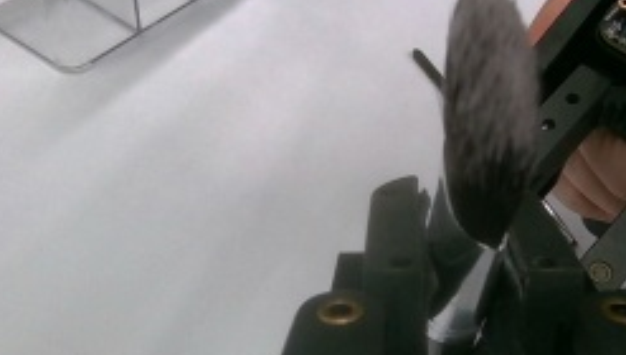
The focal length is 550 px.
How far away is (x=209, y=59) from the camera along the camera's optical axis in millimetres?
295

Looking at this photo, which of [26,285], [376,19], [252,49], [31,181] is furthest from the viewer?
[376,19]

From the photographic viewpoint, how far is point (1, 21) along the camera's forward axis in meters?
0.277

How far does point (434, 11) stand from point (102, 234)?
241 millimetres

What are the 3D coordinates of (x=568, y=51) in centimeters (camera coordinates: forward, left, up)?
(14.3, -7.0, 3.5)

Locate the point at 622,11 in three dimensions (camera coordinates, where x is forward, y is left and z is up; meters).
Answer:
(0.139, -0.084, 0.045)

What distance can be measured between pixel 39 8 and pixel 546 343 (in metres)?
0.256

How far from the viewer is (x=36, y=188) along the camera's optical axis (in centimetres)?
23.7

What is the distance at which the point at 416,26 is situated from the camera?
34.1cm

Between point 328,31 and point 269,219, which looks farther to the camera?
point 328,31

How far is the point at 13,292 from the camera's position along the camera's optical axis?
210 millimetres

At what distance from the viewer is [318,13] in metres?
0.333

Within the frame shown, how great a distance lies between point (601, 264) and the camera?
117 mm

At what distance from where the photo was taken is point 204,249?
0.753ft

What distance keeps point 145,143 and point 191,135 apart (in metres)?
0.020

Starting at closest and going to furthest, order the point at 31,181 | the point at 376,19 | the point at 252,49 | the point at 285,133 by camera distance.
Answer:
the point at 31,181 → the point at 285,133 → the point at 252,49 → the point at 376,19

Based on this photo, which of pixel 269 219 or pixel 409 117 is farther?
pixel 409 117

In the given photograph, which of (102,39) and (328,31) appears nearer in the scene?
(102,39)

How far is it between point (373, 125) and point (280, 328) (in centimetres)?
11.9

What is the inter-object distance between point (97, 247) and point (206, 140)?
0.221 feet

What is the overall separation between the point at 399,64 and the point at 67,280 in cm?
20.0

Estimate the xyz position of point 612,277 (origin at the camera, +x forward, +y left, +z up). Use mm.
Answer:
(117, -68, -23)

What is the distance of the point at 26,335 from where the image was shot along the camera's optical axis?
0.202 meters
